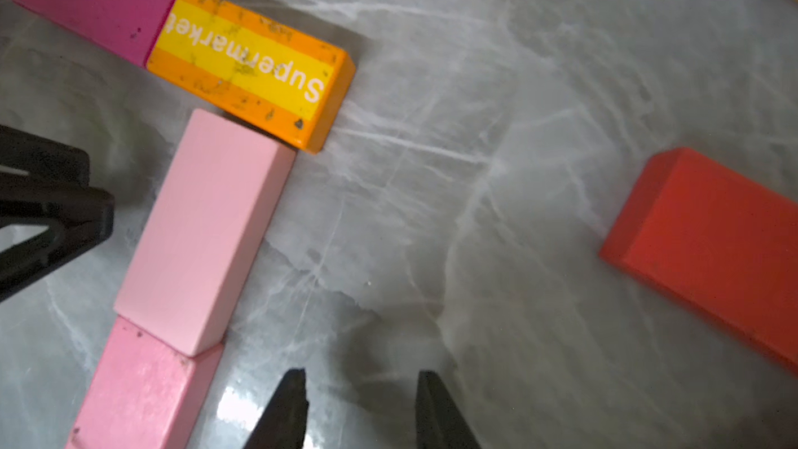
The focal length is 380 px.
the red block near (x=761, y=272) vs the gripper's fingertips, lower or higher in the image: higher
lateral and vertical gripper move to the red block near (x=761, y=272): 8.7 centimeters right; 3.3 centimeters up
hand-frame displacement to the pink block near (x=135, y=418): 6.3 centimeters left; 1.5 centimeters down; 0.3 centimeters forward
